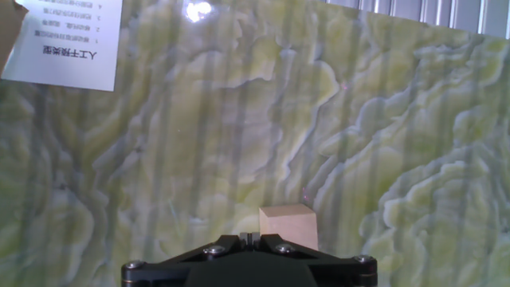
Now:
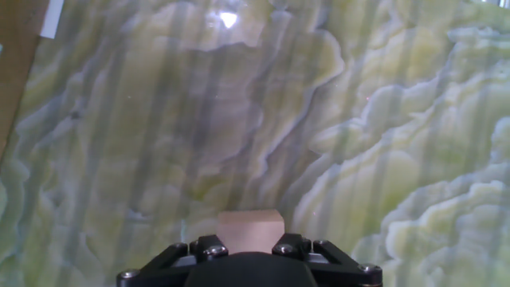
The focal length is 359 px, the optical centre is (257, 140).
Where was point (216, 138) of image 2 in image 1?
[248, 154]
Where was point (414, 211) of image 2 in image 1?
[402, 191]
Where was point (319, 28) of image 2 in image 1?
[317, 59]
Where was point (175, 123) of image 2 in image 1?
[216, 146]
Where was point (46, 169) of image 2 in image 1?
[121, 194]
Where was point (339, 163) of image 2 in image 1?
[343, 162]
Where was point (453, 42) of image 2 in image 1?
[418, 59]
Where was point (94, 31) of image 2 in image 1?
[145, 82]
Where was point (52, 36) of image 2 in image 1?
[111, 89]
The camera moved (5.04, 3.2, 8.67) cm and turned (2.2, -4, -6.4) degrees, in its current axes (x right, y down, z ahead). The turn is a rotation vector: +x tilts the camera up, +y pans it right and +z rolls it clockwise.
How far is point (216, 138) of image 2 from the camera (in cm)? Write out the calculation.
In image 1: (248, 154)
Lens distortion: small
With the camera's turn undone = (248, 154) rotated by (-2.2, 4, 6.4) degrees = (271, 168)
Shift in x = 271 - 216 = 55 px
Pixels from centre = 271 - 257 = 14 px
Depth = (focal length · move right - pixels from centre · move ahead) / shift = (359 · 5.04 - 14 · 8.67) / 55 = (1809.36 - 121.38) / 55 = 1687.98 / 55 = 30.7 cm
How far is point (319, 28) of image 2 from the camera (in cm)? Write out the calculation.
In image 1: (317, 59)
Lens distortion: small
With the camera's turn undone = (317, 59) rotated by (-2.2, 4, 6.4) degrees = (351, 81)
Shift in y = 81 - 28 = 53 px
Pixels from centre = 81 - 140 = -59 px
Depth = (focal length · move down - pixels from centre · move ahead) / shift = (359 · 3.2 - (-59) · 8.67) / 53 = (1148.8 - (-511.53)) / 53 = 1660.33 / 53 = 31.3 cm
